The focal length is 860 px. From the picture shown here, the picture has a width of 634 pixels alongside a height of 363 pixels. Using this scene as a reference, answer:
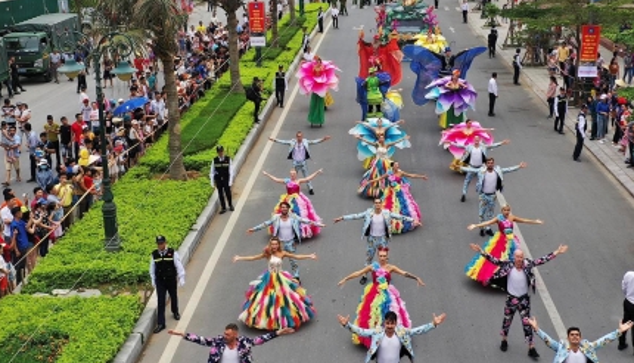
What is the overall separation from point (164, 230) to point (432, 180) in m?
7.25

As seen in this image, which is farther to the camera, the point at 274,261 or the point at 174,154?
the point at 174,154

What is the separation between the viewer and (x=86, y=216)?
17.0m

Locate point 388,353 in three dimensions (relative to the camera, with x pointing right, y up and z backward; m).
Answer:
(0.80, -1.91, -9.60)

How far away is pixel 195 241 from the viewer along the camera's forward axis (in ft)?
52.6

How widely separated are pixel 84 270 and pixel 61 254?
1.10 metres

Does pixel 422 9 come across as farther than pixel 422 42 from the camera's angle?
Yes

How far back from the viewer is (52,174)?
1922cm

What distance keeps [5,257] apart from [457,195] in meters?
9.68

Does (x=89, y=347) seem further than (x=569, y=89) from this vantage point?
No

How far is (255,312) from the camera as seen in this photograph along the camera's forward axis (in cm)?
1254

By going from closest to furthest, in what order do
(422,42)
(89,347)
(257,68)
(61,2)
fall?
1. (89,347)
2. (422,42)
3. (257,68)
4. (61,2)

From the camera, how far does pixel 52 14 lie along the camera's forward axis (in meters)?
46.0

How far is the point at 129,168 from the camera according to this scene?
21.2m

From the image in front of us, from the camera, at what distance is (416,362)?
11.8 meters

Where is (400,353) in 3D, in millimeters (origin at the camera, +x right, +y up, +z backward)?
(940, -1931, -9721)

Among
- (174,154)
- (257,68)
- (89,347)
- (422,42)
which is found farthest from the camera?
(257,68)

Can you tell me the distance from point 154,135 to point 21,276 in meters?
9.53

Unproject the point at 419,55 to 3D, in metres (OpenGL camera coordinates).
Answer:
(2.98, 3.66, -24.78)

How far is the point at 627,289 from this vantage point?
11781 millimetres

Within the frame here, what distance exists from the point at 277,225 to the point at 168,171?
20.5 feet

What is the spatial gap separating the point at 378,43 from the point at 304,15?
2847 centimetres

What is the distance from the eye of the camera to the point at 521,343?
12.2m
